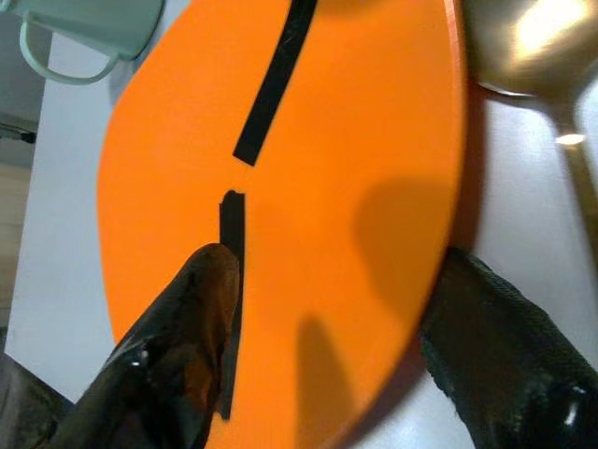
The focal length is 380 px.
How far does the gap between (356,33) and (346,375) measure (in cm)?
10.1

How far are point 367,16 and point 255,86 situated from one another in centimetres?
5.9

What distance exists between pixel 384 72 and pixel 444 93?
0.024 metres

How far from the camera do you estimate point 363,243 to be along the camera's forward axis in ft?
0.340

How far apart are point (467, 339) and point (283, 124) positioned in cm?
9.9

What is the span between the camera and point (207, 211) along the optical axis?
0.561 ft

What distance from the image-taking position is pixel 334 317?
0.357ft

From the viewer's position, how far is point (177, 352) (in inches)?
2.49

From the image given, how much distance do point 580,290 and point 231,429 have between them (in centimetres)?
11.5

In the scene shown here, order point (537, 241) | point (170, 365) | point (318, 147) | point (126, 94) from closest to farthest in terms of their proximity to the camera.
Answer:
point (170, 365)
point (537, 241)
point (318, 147)
point (126, 94)

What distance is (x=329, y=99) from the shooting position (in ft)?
0.416

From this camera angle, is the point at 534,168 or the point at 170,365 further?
the point at 534,168

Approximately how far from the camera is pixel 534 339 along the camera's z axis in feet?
0.211

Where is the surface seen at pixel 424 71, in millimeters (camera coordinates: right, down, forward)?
(30, -37, 93)

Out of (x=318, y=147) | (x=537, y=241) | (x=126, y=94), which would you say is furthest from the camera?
(x=126, y=94)

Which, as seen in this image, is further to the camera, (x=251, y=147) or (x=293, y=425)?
(x=251, y=147)

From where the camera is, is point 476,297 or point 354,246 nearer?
point 476,297

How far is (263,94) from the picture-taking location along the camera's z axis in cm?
15.4

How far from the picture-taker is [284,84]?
0.479 feet

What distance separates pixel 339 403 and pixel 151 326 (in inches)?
2.31

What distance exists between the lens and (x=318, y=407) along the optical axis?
0.350ft

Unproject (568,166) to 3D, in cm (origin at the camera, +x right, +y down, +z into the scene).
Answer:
(5.9, -1.2, 8.4)

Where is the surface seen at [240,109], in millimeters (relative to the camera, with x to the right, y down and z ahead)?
(-26, -48, 164)
